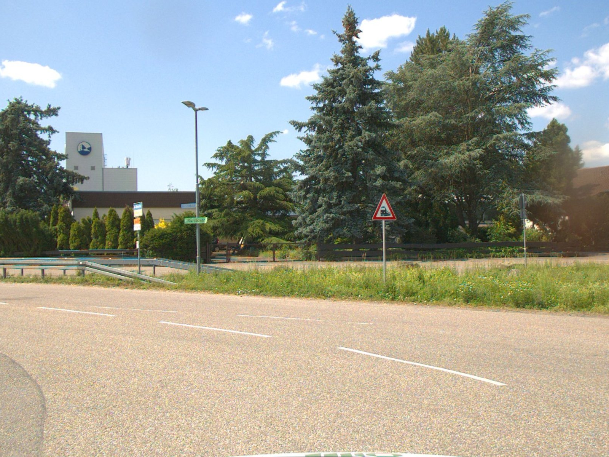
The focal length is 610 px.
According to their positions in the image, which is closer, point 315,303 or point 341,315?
point 341,315

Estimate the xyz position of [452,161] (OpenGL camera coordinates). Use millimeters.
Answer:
(9201, 3977, -37980)

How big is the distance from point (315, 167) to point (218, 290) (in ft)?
60.0

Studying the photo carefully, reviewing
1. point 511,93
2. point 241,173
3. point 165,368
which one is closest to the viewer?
point 165,368

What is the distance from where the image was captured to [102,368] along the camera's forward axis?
7.35m

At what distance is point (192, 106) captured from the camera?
21708 mm

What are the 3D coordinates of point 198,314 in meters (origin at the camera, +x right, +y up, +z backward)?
(-2.30, -1.78, -13.41)

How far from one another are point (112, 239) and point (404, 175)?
17.3m

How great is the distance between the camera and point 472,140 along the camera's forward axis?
39613 millimetres

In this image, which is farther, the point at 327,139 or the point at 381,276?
the point at 327,139

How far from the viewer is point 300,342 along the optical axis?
943 cm

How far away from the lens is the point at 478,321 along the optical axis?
1201 centimetres

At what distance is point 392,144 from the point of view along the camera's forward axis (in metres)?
43.0

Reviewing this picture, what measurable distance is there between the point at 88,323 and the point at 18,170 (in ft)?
101

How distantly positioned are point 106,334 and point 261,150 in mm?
49695

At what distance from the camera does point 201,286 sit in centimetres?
1988

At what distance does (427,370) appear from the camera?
727 cm

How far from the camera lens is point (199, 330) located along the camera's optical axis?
1078 cm

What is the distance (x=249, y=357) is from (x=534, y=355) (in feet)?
12.7

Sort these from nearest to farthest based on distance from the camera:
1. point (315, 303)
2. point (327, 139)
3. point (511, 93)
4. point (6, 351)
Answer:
point (6, 351) < point (315, 303) < point (327, 139) < point (511, 93)

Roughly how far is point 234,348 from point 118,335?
7.88 ft

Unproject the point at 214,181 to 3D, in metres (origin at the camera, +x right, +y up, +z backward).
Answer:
(-7.64, 3.86, -52.50)

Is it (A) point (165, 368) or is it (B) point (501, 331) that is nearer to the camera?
(A) point (165, 368)
